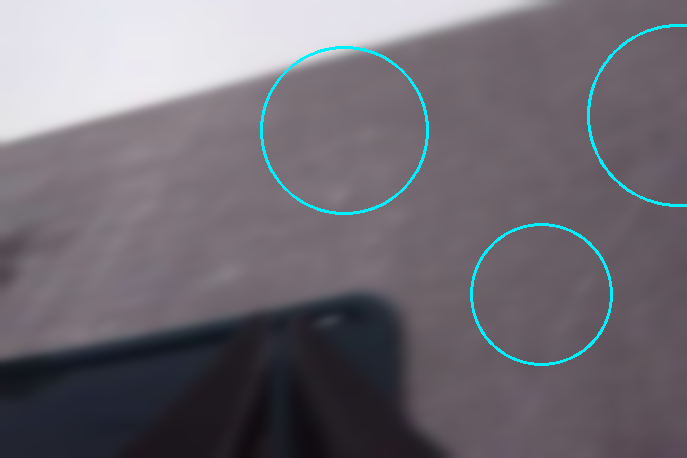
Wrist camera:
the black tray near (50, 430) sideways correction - left 0.108 metres
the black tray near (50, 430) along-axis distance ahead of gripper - 0.201 metres
